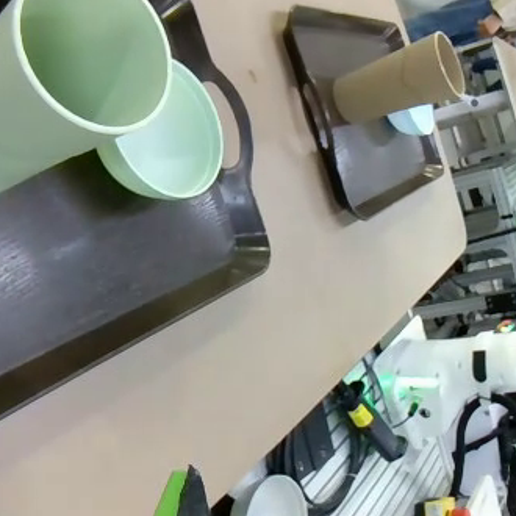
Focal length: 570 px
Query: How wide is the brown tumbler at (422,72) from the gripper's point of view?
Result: About 6.8 centimetres.
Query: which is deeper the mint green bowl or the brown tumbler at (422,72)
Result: The brown tumbler.
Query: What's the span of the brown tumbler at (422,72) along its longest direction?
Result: About 17.4 centimetres.
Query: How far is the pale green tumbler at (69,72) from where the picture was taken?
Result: About 28.3 centimetres.
